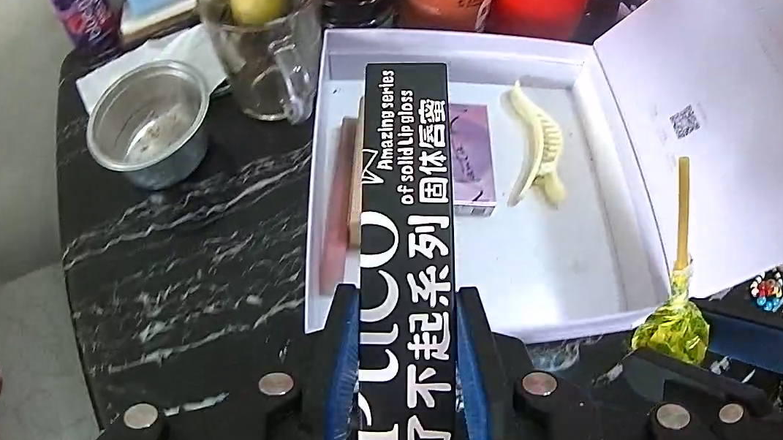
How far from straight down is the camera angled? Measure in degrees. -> About 25 deg.
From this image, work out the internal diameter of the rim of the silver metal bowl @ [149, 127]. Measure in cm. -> About 9.0 cm.
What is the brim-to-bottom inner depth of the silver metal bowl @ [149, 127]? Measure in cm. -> About 5.4 cm.
